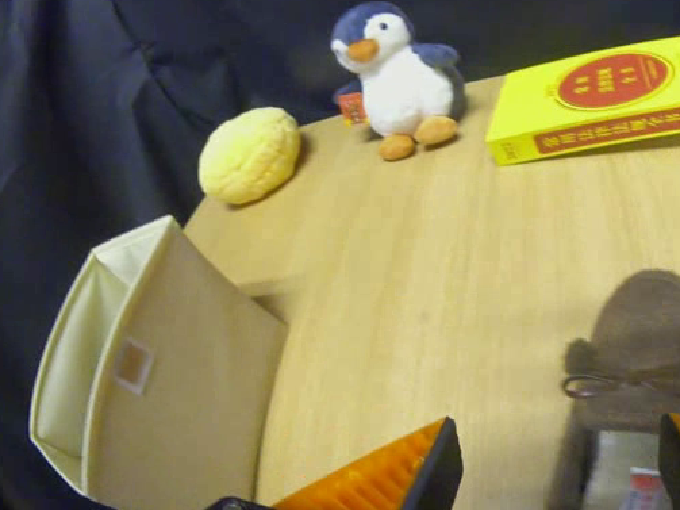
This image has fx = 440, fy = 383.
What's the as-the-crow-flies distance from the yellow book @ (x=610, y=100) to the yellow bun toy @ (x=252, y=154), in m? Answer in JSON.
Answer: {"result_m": 0.48}
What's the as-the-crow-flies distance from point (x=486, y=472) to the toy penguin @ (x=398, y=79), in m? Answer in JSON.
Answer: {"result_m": 0.48}
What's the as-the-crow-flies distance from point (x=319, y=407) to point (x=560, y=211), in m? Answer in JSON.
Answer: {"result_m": 0.30}
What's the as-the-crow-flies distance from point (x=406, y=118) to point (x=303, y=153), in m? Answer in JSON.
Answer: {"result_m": 0.24}
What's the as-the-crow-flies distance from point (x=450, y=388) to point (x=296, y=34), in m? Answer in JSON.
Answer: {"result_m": 0.79}
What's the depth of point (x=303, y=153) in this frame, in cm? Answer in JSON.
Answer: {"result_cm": 72}
